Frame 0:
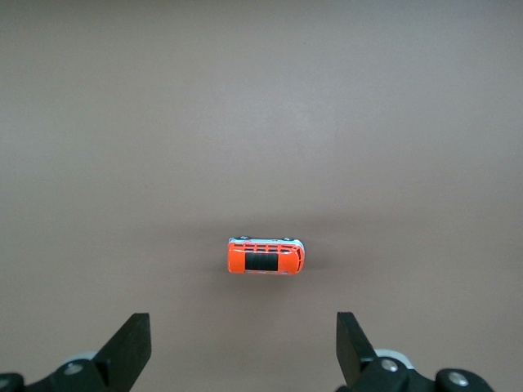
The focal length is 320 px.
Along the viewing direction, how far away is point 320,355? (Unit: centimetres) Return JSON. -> {"answer_cm": 55.4}
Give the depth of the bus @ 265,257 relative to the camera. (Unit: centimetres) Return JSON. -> {"answer_cm": 48.1}
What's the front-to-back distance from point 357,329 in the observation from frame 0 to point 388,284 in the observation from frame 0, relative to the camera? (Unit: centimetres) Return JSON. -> {"answer_cm": 40.7}
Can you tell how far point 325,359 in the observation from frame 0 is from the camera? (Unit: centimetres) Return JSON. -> {"answer_cm": 55.5}
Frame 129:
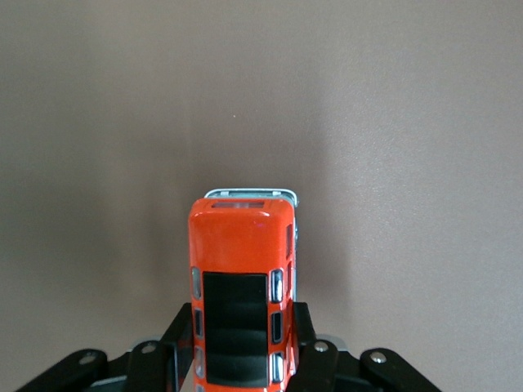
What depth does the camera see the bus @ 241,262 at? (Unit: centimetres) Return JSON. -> {"answer_cm": 12.9}
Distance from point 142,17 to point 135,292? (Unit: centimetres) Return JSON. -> {"answer_cm": 16.5}
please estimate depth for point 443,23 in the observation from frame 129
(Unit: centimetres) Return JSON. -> {"answer_cm": 16.2}
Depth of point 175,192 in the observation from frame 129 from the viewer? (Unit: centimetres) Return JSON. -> {"answer_cm": 18.9}
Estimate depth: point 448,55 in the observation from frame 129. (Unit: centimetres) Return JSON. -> {"answer_cm": 16.3}
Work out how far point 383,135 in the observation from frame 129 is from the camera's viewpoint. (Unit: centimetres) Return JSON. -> {"answer_cm": 17.1}
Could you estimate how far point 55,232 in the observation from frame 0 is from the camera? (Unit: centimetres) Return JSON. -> {"answer_cm": 54.8}
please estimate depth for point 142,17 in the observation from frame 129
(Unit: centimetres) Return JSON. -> {"answer_cm": 17.9}
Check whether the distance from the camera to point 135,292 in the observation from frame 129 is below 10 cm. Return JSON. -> {"answer": false}
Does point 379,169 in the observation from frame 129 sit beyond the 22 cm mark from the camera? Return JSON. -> {"answer": false}
